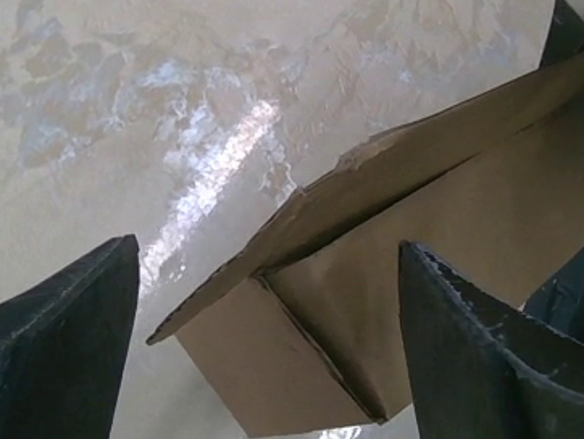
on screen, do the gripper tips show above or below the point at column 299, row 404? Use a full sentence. In the camera image, the gripper tips are above the point at column 299, row 404.
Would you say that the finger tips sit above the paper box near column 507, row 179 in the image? No.
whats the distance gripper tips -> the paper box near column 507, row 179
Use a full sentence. The Euclidean distance from the gripper fingertips to the paper box near column 507, row 179 is 98 mm.
